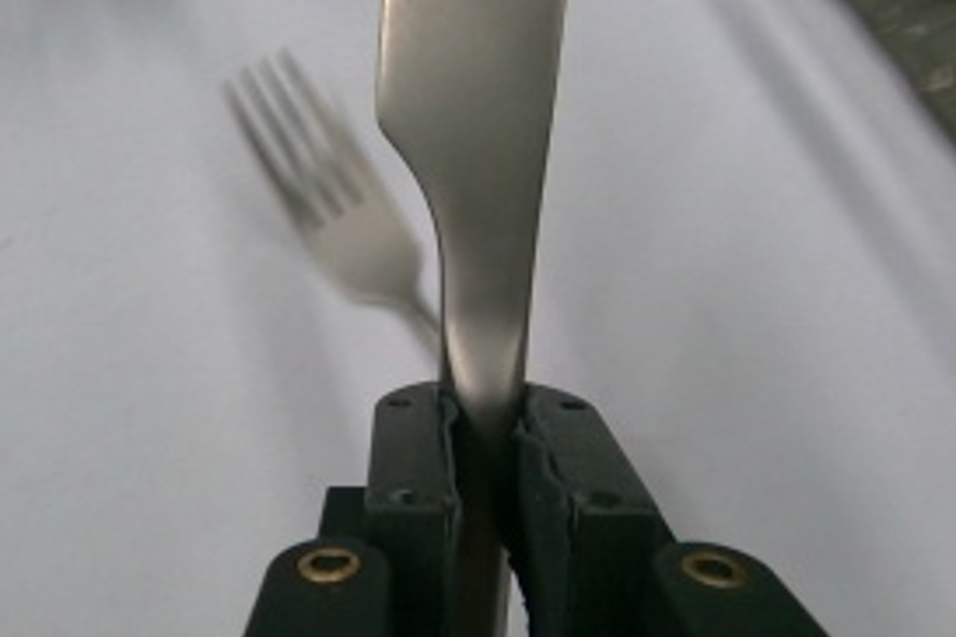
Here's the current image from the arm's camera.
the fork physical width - 24 millimeters
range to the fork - 199 millimeters
